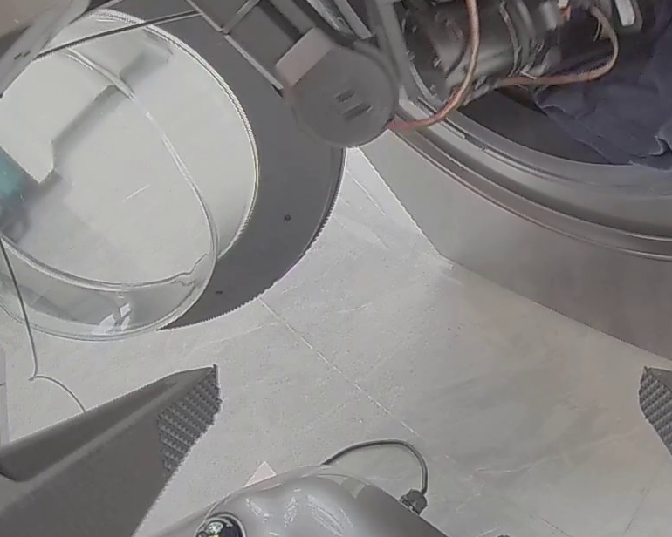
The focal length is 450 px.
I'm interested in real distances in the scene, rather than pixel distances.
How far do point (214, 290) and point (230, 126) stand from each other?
0.198m

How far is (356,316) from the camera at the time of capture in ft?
2.471

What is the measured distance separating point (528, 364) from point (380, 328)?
9.47 inches

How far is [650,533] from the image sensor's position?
1.221ft

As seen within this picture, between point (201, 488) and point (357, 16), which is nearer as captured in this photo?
point (357, 16)

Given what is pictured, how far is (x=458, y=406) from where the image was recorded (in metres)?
0.575

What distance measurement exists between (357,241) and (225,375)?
0.348 m

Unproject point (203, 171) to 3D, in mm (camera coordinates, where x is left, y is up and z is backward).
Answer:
(107, 74, -356)

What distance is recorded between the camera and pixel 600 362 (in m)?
0.489

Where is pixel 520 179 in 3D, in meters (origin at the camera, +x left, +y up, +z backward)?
(-0.154, 0.071, -0.355)

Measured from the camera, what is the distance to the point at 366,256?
2.673 ft

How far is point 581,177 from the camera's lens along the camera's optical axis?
0.941 feet

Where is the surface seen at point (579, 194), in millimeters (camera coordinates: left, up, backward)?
(-186, 50, -314)

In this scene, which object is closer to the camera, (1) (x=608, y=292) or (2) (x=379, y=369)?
(1) (x=608, y=292)

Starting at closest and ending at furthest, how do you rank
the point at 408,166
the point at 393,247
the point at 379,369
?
the point at 408,166 → the point at 379,369 → the point at 393,247

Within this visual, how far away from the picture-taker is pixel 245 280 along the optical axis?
499 mm

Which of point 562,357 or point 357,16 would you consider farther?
point 562,357

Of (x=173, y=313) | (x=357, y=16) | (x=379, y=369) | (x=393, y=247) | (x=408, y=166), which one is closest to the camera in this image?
(x=357, y=16)

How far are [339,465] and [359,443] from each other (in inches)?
1.65

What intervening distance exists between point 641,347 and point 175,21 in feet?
1.893

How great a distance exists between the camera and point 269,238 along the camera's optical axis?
1.516ft

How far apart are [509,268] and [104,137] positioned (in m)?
0.461

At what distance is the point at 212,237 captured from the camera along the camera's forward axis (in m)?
0.352
